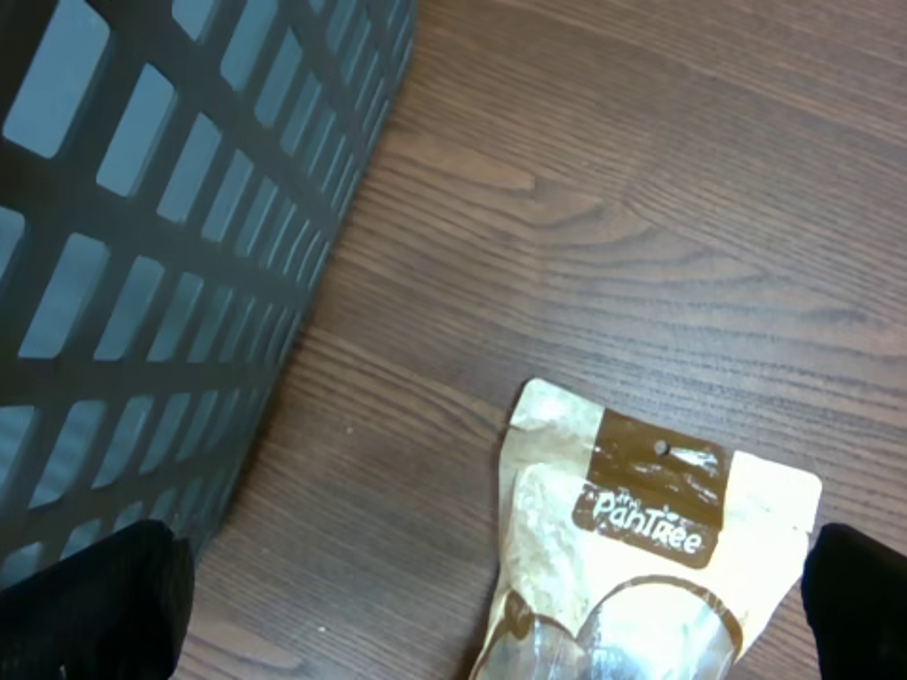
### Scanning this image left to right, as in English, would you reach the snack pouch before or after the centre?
after

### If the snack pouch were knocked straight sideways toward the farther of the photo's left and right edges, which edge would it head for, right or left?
left

